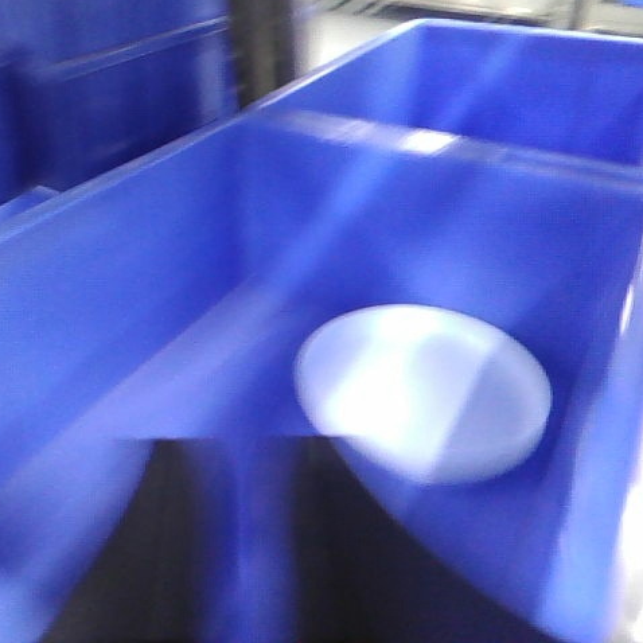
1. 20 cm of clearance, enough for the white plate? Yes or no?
yes
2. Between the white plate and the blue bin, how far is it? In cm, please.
25.8
